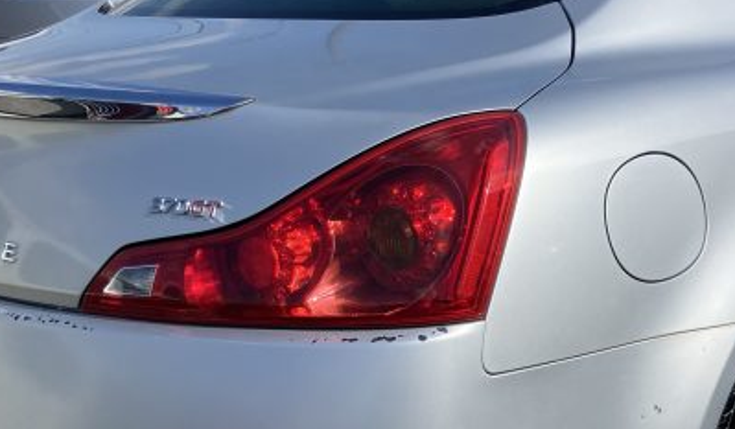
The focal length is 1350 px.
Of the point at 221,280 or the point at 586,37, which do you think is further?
the point at 586,37

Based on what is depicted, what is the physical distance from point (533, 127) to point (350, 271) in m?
0.32

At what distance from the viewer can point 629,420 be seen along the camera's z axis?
5.86ft

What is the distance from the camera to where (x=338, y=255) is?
1.72 meters

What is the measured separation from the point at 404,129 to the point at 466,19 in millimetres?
467

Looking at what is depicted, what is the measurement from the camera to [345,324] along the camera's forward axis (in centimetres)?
169

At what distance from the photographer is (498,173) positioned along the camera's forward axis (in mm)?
1739

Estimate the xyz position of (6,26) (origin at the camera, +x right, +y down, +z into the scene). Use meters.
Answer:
(-1.25, -0.65, 4.83)

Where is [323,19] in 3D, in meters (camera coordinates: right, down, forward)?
(-0.07, -0.34, 2.35)

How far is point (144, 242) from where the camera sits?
5.88ft

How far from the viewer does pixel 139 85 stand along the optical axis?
198 cm

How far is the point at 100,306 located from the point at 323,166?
353mm

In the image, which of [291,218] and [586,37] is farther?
[586,37]

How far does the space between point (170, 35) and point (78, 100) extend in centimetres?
44

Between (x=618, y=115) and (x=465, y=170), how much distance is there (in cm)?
28

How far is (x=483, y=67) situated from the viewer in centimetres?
195

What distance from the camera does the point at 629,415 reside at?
70.3 inches

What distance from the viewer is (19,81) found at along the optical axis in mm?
2107

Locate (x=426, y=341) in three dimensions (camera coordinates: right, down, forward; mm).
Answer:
(73, 157, 1654)

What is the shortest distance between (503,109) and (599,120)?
15 cm
